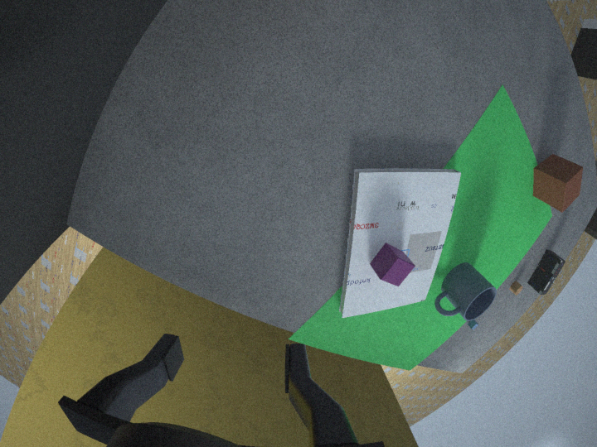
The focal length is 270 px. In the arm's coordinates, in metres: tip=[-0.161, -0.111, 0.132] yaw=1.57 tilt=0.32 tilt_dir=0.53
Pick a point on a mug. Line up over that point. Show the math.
Mug: at (465, 291)
Spot straight below the gripper: (236, 212)
Offset right in the image ≈ 0.351 m
Offset up in the image ≈ -0.141 m
Image right, in the arm's axes = (cos(yaw), sin(yaw)) = (cos(1.57), sin(1.57)) = (0.001, 1.000)
Image up, in the arm's axes = (-sin(yaw), cos(yaw)) = (-1.000, 0.001)
Move = offset right * image right + offset up * image up = 0.351 * (0.001, 1.000) + (-0.141) * (-1.000, 0.001) = (0.141, 0.351) m
Goal = tip + move = (-0.161, -0.111) + (0.141, 0.351) = (-0.020, 0.240) m
Distance to move = sqrt(0.141^2 + 0.351^2) = 0.378 m
Lined up already (within 0.02 m)? 0.378 >= 0.02, so no
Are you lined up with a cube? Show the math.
Cube: at (391, 265)
Spot straight below the gripper: (236, 212)
Offset right in the image ≈ 0.182 m
Offset up in the image ≈ -0.059 m
Image right, in the arm's axes = (cos(yaw), sin(yaw)) = (cos(1.57), sin(1.57)) = (0.001, 1.000)
Image up, in the arm's axes = (-sin(yaw), cos(yaw)) = (-1.000, 0.001)
Move = offset right * image right + offset up * image up = 0.182 * (0.001, 1.000) + (-0.059) * (-1.000, 0.001) = (0.059, 0.182) m
Goal = tip + move = (-0.161, -0.111) + (0.059, 0.182) = (-0.102, 0.071) m
Distance to move = sqrt(0.059^2 + 0.182^2) = 0.191 m
Lined up (within 0.02 m)? 0.191 >= 0.02, so no
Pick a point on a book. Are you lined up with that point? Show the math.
Book: at (400, 223)
Spot straight below the gripper: (236, 212)
Offset right in the image ≈ 0.207 m
Offset up in the image ≈ -0.022 m
Image right, in the arm's axes = (cos(yaw), sin(yaw)) = (cos(1.57), sin(1.57)) = (0.001, 1.000)
Image up, in the arm's axes = (-sin(yaw), cos(yaw)) = (-1.000, 0.001)
Move = offset right * image right + offset up * image up = 0.207 * (0.001, 1.000) + (-0.022) * (-1.000, 0.001) = (0.022, 0.207) m
Goal = tip + move = (-0.161, -0.111) + (0.022, 0.207) = (-0.139, 0.096) m
Distance to move = sqrt(0.022^2 + 0.207^2) = 0.208 m
Lined up (within 0.02 m)? 0.208 >= 0.02, so no
